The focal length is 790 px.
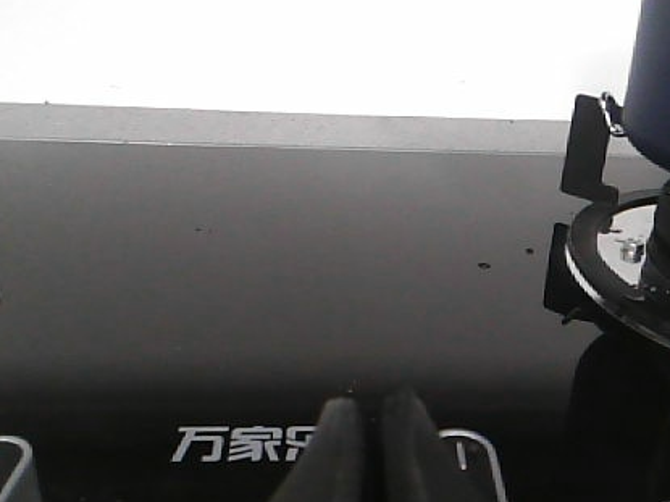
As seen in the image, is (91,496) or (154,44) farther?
(154,44)

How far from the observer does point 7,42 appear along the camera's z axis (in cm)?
53.6

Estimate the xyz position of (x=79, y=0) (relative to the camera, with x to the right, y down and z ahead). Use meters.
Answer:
(-0.165, -0.162, 0.524)

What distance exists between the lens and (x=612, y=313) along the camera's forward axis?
294mm

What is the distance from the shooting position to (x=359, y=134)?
516 millimetres

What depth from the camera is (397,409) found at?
4.25 inches

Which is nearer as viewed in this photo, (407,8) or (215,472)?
(215,472)

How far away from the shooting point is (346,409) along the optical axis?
107 millimetres

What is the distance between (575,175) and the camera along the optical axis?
380 mm

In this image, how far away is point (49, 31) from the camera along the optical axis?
1.749 feet

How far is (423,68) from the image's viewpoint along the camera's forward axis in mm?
549

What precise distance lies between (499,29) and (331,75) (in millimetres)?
119

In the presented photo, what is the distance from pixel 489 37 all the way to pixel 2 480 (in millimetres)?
457

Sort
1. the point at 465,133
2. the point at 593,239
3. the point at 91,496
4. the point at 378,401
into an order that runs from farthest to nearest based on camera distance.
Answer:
the point at 465,133 > the point at 593,239 > the point at 378,401 > the point at 91,496

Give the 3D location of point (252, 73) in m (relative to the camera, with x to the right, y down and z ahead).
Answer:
(-0.056, -0.122, 0.549)

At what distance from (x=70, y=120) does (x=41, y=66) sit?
49mm

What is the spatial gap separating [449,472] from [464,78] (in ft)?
1.611

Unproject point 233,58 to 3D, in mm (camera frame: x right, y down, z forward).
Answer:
(-69, -131, 544)

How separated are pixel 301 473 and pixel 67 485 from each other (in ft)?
0.508

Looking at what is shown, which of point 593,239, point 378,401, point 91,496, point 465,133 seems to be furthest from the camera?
point 465,133

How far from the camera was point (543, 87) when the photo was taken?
55.6 centimetres

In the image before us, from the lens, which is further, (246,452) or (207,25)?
(207,25)

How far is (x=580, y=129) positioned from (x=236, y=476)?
23.6 centimetres
